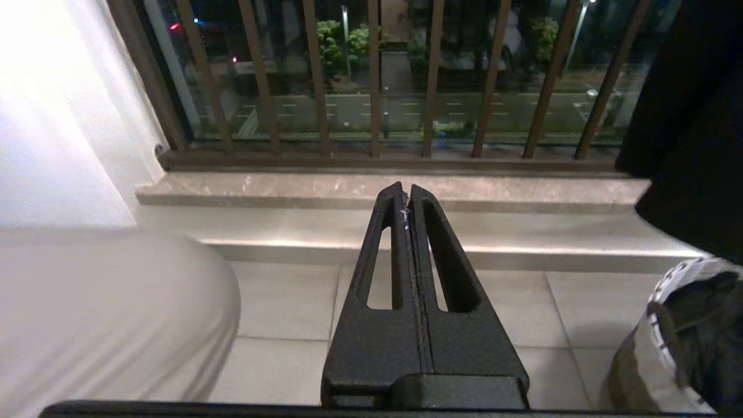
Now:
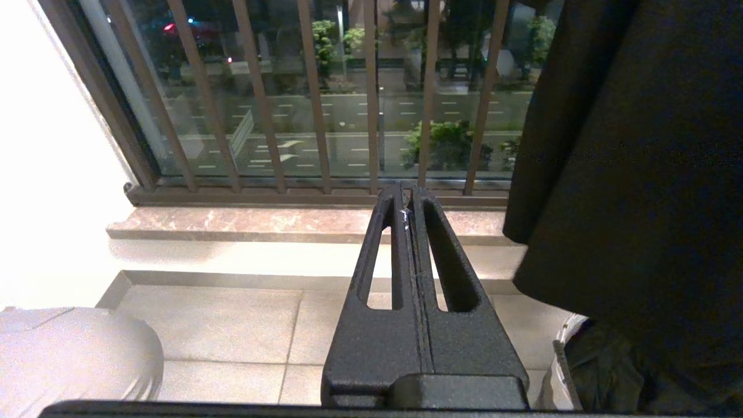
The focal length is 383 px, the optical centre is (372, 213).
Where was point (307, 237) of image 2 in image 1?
[354, 202]
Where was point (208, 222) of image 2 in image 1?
[245, 187]
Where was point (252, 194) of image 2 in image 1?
[293, 158]
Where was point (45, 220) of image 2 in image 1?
[73, 179]
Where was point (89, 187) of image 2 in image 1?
[119, 146]
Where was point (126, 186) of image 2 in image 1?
[158, 148]
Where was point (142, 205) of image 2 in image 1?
[173, 170]
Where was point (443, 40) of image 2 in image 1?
out of view
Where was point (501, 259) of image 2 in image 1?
[558, 230]
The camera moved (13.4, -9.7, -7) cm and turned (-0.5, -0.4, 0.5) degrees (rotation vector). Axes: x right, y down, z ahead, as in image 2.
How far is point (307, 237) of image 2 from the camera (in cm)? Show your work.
In image 1: (354, 202)
Lens distortion: small
With the camera's turn undone = (354, 202) rotated by (0.5, 0.4, -0.5) degrees = (357, 199)
Parallax in x = 357 - 307 = 50 px
Pixels from centre = 357 - 372 = -15 px
Depth = (focal length · move right - pixels from centre · move ahead) / parallax = (383 · 13.4 - (-15) · (-7)) / 50 = (5132.2 - 105) / 50 = 5027.2 / 50 = 100.5 cm
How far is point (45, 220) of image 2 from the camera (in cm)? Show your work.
In image 1: (73, 179)
Lens distortion: small
With the camera's turn undone = (73, 179) rotated by (0.5, 0.4, -0.5) degrees = (77, 178)
Parallax in y = 178 - 220 = -42 px
Pixels from centre = 178 - 213 = -35 px
Depth = (focal length · move down - pixels from centre · move ahead) / parallax = (383 · (-9.7) - (-35) · (-7)) / (-42) = (-3715.1 - 245) / (-42) = -3960.1 / (-42) = 94.3 cm
